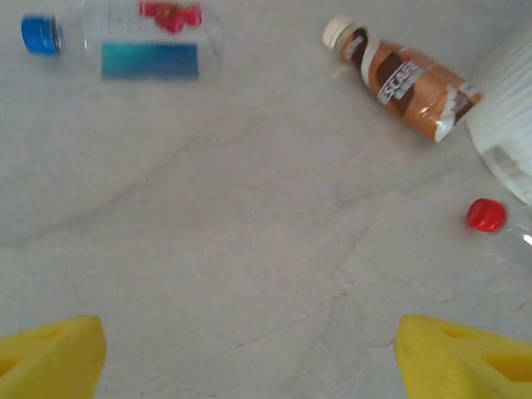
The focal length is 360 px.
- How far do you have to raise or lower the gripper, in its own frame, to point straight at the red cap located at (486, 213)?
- down: 76 mm
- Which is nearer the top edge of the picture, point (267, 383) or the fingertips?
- the fingertips
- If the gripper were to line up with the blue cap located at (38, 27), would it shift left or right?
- left
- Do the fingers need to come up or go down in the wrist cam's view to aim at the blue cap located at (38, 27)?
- up
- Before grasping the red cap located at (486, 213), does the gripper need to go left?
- no
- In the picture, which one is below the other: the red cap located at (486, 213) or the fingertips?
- the fingertips
